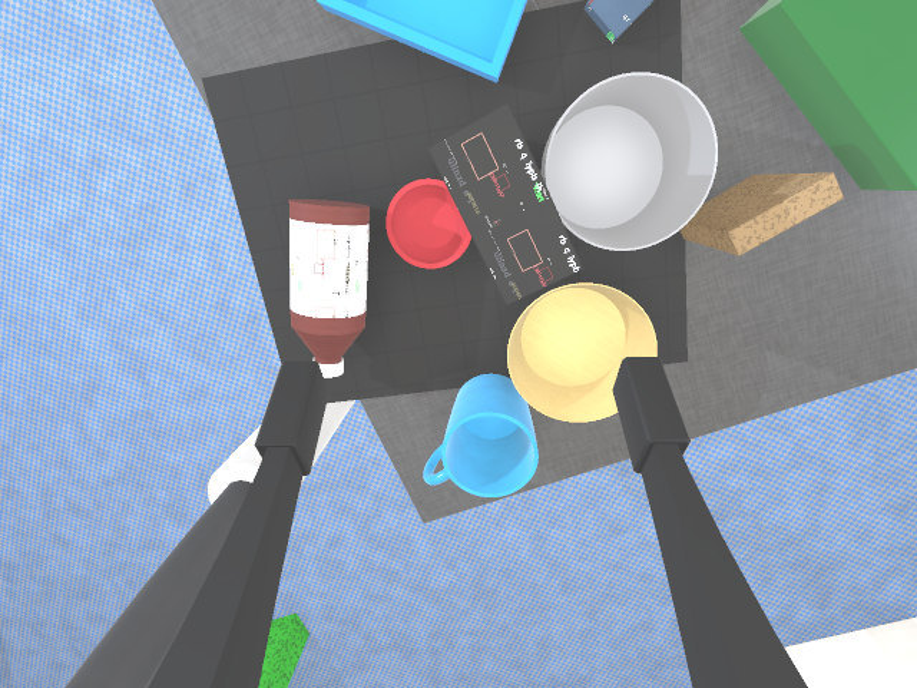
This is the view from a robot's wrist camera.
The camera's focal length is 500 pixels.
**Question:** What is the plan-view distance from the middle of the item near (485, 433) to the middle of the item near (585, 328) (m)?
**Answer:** 0.113

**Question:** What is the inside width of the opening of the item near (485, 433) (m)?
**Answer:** 0.078

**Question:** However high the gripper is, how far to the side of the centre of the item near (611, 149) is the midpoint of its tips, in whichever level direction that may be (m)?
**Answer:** 0.114

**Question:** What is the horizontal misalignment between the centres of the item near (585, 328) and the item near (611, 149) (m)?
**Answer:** 0.161

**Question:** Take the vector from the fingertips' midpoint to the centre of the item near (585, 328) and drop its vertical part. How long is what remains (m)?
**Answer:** 0.134

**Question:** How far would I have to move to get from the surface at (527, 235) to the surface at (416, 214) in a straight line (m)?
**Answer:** 0.206

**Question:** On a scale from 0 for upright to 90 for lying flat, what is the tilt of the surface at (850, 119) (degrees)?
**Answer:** 0

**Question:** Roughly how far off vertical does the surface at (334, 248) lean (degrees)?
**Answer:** 65

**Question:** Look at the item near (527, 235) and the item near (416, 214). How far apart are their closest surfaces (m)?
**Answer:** 0.005

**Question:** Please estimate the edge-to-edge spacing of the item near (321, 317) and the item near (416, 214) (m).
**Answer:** 0.015

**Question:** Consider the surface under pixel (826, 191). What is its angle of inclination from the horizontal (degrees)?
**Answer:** 0

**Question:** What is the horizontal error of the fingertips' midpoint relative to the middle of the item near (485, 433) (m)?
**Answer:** 0.184

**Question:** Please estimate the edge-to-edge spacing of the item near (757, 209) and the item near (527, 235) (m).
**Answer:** 0.113

